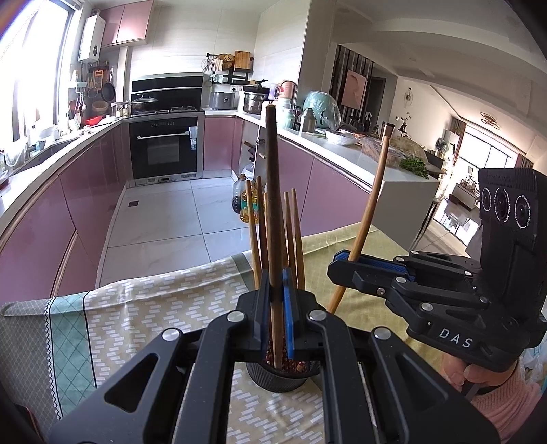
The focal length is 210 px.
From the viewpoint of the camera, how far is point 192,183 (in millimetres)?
2196

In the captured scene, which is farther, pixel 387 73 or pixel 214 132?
pixel 387 73

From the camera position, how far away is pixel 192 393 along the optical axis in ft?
0.14

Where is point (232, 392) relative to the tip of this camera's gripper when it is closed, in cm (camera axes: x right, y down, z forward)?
(-5.1, 17.4, 5.8)

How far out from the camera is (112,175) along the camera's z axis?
144.0 centimetres

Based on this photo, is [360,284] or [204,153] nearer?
[360,284]

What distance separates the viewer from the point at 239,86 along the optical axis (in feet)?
7.54

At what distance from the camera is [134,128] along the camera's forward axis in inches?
64.42

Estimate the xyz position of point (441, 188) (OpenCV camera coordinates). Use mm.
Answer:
(4522, -902, 4328)

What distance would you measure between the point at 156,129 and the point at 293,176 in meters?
1.58

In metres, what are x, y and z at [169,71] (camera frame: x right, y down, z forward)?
(-1.270, -1.807, 1.828)

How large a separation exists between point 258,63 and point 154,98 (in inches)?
51.87

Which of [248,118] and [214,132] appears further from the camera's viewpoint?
[214,132]

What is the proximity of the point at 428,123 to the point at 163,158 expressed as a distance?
19.708 feet

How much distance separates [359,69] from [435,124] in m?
3.26

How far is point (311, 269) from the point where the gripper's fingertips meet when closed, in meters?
0.27

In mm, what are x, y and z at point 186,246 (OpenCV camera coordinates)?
(-636, 178, 1413)

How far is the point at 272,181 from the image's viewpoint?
0.396 ft

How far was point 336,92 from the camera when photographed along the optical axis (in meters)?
2.94

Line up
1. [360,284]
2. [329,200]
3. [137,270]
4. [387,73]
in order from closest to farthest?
[360,284]
[329,200]
[137,270]
[387,73]

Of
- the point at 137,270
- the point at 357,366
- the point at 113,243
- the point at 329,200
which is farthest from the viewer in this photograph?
the point at 113,243

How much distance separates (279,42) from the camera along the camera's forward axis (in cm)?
156.5

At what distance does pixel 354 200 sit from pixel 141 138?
2.07 metres

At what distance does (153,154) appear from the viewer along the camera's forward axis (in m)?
1.90

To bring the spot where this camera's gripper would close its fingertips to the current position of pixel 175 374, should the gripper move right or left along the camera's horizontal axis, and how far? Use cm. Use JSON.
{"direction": "left", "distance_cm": 3.4}

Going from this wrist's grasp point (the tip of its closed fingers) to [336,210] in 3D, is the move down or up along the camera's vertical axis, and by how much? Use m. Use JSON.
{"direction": "up", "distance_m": 0.083}

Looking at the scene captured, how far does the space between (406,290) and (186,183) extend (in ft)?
7.84
